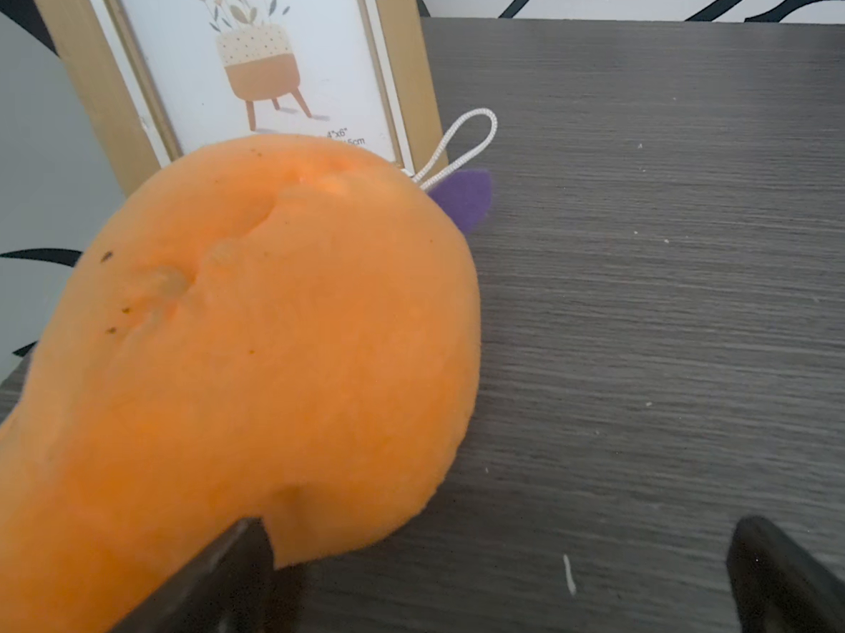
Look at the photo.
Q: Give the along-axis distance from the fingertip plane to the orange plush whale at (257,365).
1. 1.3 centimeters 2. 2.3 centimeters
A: 2
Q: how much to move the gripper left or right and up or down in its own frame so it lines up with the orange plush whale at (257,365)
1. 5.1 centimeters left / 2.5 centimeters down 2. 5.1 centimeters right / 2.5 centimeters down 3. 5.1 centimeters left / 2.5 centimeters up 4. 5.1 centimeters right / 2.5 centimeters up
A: 3
